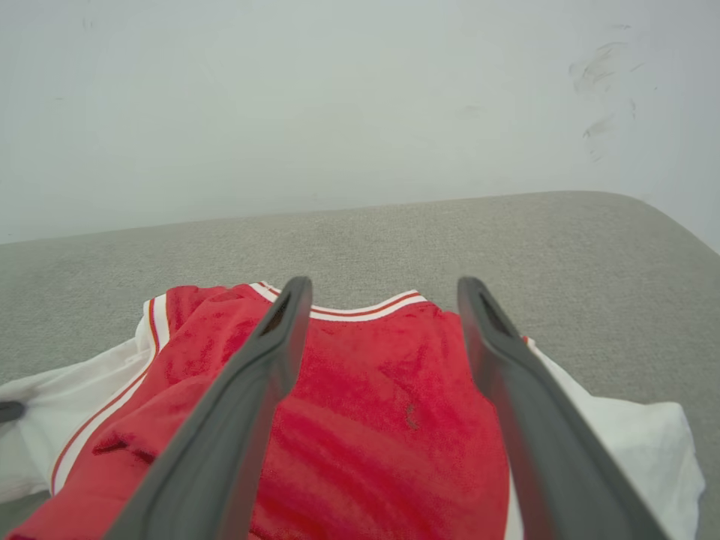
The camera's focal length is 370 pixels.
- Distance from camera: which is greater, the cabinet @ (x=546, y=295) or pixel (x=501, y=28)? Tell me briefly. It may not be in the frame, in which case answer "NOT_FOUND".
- NOT_FOUND
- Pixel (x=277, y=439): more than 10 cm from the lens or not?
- yep
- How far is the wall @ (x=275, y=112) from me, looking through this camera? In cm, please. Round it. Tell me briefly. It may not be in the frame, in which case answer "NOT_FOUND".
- 58 cm.
